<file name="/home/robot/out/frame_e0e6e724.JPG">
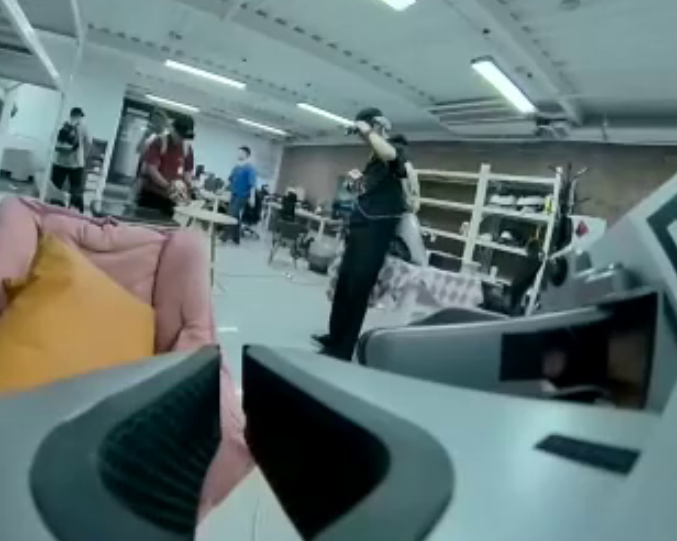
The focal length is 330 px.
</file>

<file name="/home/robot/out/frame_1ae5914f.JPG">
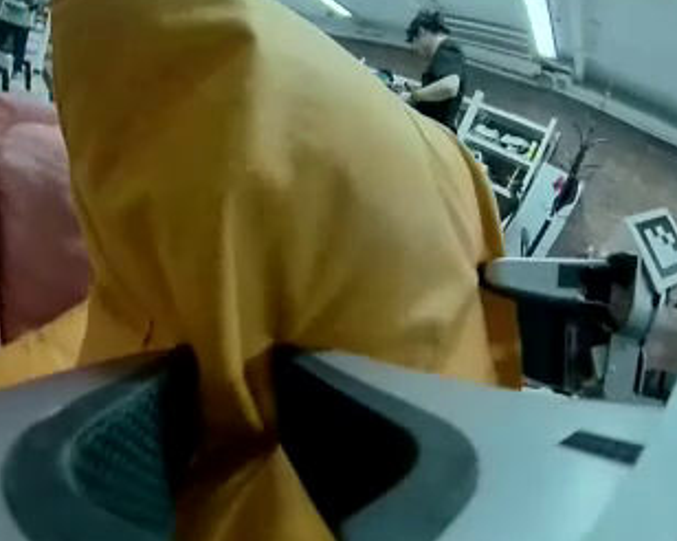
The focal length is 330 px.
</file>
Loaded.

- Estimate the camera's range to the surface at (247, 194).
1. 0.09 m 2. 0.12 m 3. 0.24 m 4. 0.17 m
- 1. 0.09 m
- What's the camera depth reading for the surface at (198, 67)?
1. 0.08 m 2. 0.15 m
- 1. 0.08 m
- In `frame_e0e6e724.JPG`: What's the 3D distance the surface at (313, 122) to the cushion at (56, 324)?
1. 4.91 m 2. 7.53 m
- 1. 4.91 m
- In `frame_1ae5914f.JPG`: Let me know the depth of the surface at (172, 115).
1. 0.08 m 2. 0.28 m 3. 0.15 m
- 1. 0.08 m
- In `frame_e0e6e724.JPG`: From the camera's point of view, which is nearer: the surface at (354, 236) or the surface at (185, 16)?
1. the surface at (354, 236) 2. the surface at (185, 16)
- 1. the surface at (354, 236)
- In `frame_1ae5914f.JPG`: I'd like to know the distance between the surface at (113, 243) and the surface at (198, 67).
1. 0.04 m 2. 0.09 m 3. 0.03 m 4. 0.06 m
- 4. 0.06 m
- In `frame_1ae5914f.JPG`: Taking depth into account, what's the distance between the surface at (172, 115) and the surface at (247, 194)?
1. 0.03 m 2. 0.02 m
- 1. 0.03 m
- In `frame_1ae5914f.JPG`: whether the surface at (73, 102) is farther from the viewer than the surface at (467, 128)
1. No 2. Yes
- 1. No
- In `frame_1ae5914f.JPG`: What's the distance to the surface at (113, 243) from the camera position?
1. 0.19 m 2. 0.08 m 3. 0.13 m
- 2. 0.08 m
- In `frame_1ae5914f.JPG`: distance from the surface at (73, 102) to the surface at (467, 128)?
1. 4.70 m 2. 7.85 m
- 1. 4.70 m
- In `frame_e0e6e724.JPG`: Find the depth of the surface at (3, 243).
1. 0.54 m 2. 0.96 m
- 1. 0.54 m
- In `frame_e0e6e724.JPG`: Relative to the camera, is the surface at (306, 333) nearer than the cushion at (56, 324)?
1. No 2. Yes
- 1. No
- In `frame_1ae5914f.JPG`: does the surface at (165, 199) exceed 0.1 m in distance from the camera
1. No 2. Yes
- 1. No
